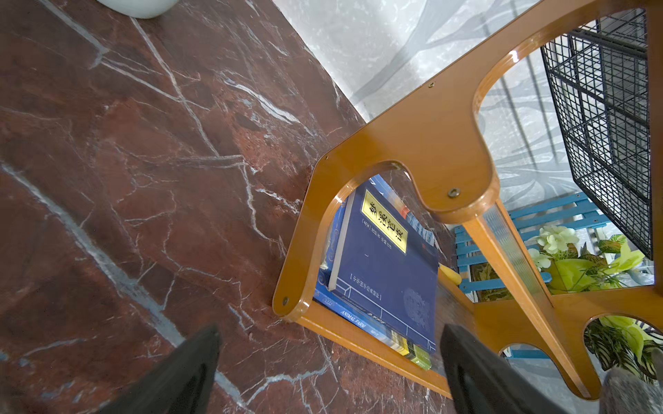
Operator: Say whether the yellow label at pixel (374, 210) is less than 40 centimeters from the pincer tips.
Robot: Yes
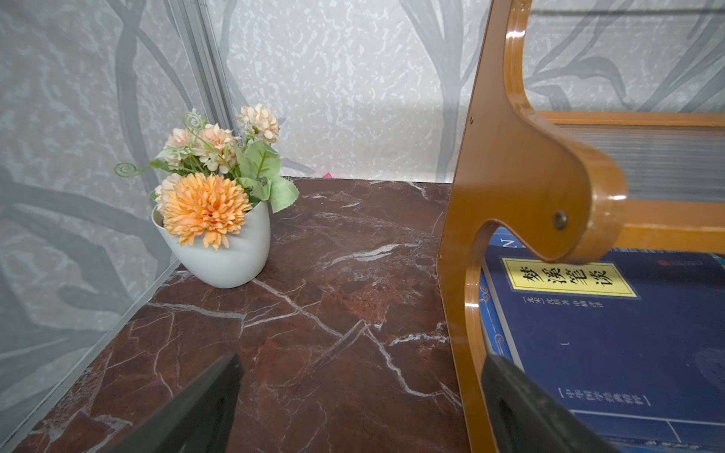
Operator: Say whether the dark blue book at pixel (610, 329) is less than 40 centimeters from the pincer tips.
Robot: Yes
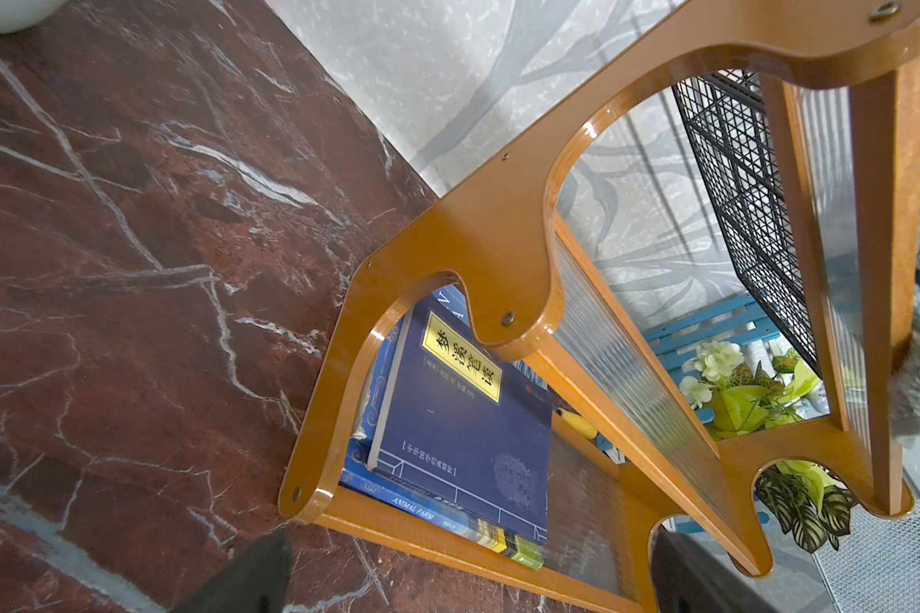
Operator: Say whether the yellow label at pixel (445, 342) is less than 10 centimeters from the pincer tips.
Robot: No
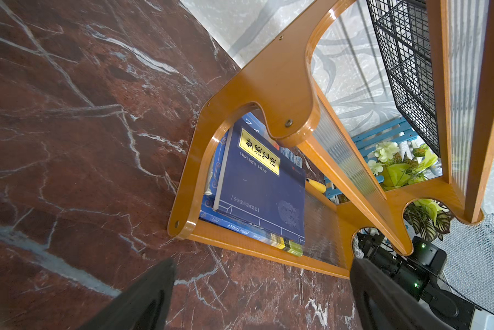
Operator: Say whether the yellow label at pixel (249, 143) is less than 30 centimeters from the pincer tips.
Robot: Yes
